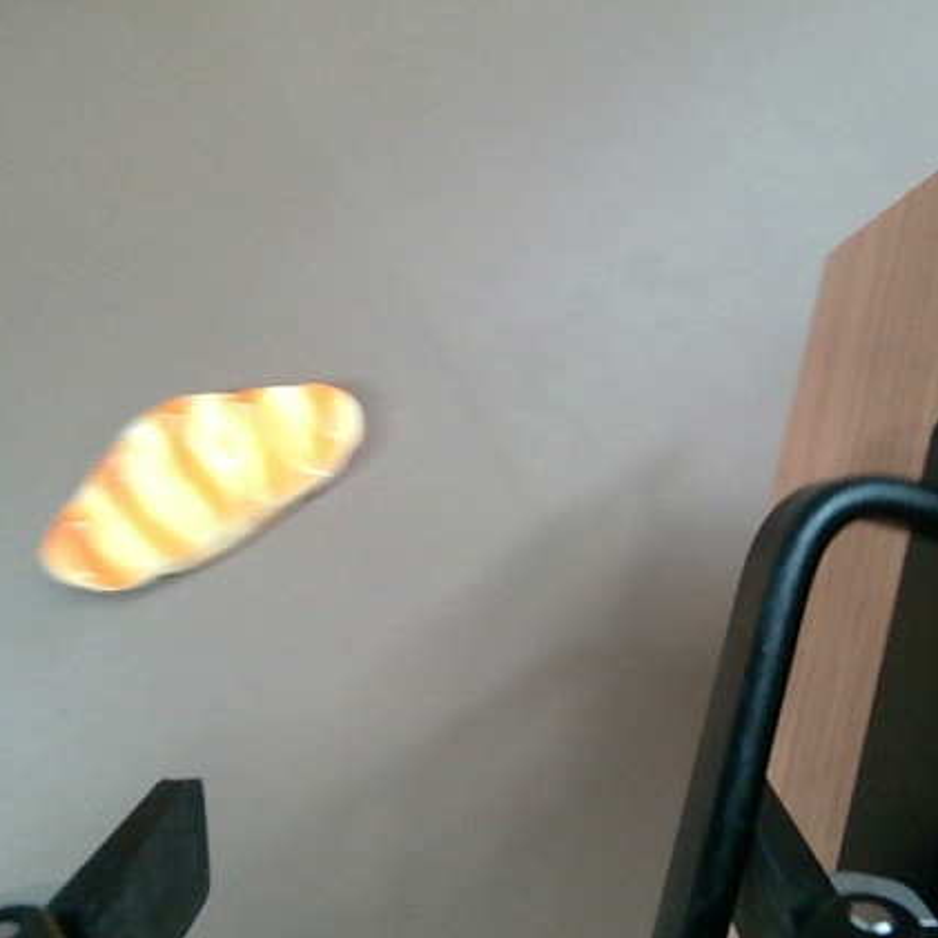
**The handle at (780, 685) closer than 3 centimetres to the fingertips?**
Nope

